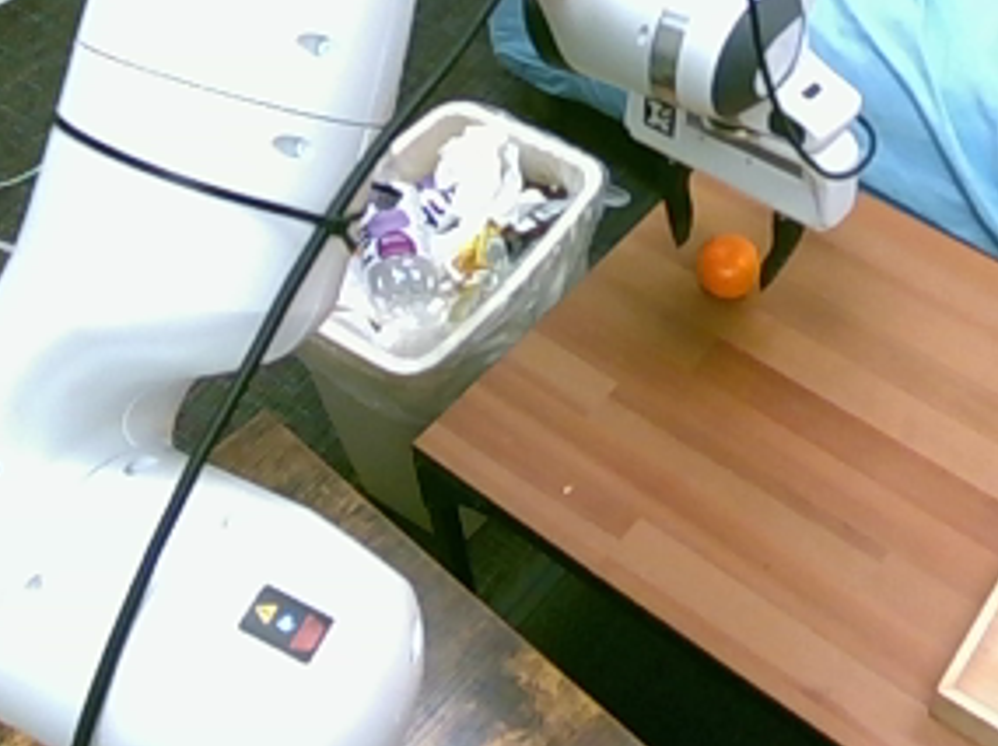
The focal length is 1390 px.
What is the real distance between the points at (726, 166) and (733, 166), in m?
0.007
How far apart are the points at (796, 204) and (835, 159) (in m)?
0.06
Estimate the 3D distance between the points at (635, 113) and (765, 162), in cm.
12.8
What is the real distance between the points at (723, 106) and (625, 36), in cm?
7.9
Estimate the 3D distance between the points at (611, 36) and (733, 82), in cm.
8.8
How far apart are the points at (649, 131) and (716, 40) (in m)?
0.25
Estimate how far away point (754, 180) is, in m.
1.08
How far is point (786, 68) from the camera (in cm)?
93.8
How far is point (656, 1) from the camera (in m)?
0.91
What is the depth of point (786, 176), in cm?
105.6
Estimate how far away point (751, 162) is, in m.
1.07
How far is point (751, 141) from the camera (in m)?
1.07
